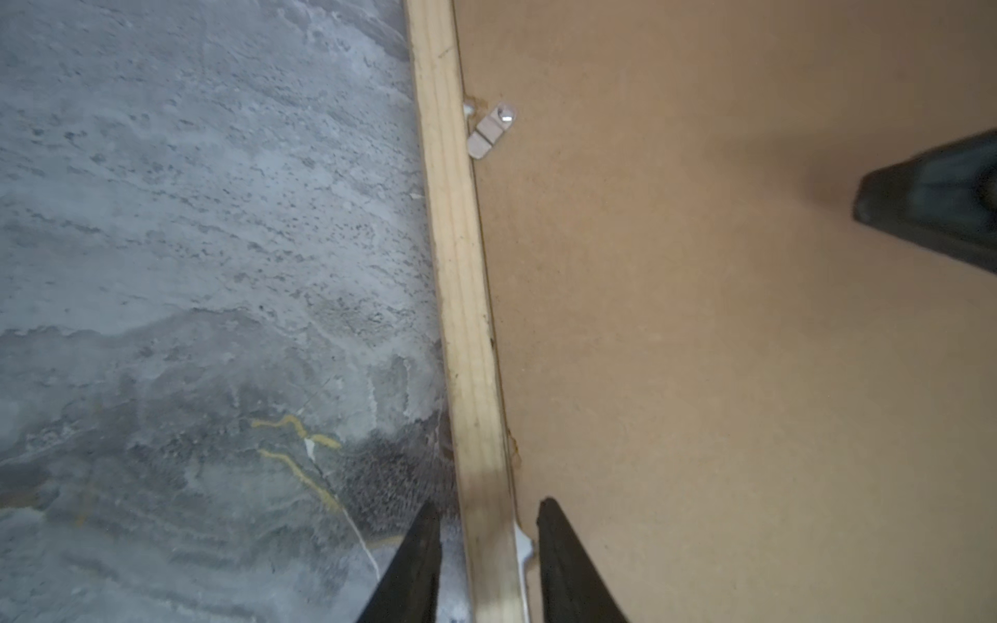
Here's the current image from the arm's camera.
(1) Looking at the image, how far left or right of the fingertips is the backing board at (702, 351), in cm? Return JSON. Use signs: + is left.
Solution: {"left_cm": -8.3}
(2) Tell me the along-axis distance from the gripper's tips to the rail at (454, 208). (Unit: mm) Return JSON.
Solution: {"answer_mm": 51}
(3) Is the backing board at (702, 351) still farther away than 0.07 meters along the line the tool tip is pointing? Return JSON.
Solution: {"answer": false}
